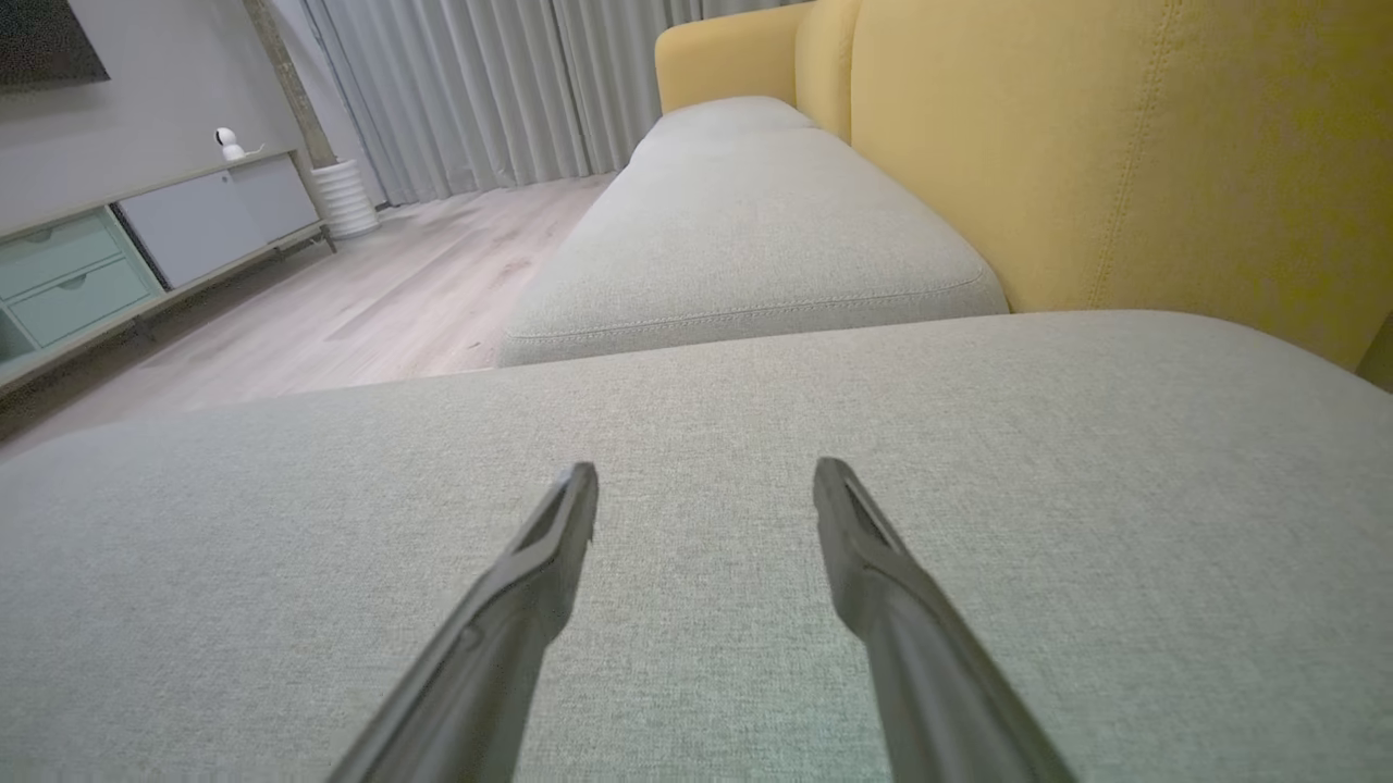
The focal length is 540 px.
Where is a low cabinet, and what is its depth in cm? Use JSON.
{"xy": [109, 261], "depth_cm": 165.2}
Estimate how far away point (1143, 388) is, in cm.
27.7
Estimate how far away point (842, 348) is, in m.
0.36
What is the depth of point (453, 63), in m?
3.09
